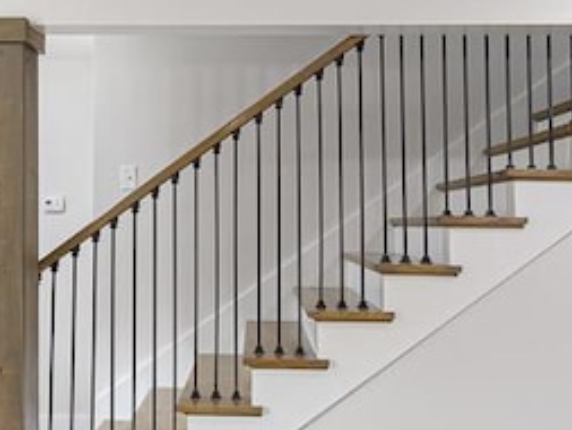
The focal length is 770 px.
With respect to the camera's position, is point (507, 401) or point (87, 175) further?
point (87, 175)

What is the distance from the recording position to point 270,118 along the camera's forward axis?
161 inches

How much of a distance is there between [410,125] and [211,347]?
1.60 meters

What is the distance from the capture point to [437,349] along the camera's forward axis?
290 cm

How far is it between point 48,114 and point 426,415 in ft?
9.66

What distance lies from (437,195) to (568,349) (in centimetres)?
136

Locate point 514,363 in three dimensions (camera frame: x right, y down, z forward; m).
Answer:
(0.85, 0.56, 2.91)

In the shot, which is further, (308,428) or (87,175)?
(87,175)

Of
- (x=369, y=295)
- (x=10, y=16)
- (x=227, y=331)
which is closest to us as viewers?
(x=10, y=16)

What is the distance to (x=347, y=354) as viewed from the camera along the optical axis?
287cm

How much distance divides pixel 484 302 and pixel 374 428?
24.8 inches

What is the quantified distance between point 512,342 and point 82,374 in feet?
7.87

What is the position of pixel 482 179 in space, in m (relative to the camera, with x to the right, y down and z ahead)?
(0.80, -0.14, 3.16)

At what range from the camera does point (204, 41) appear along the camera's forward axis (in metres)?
4.13

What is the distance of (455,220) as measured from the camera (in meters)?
2.91

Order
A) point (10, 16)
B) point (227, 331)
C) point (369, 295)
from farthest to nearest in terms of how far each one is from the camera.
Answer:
1. point (227, 331)
2. point (369, 295)
3. point (10, 16)

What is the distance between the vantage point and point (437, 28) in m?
2.79

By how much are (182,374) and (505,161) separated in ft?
6.50

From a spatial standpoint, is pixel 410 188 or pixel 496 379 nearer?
pixel 496 379

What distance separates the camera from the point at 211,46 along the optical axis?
13.6 ft

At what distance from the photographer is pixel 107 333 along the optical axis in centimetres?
421

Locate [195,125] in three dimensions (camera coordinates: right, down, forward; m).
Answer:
(-0.49, -0.48, 4.11)

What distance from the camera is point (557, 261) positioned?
292cm
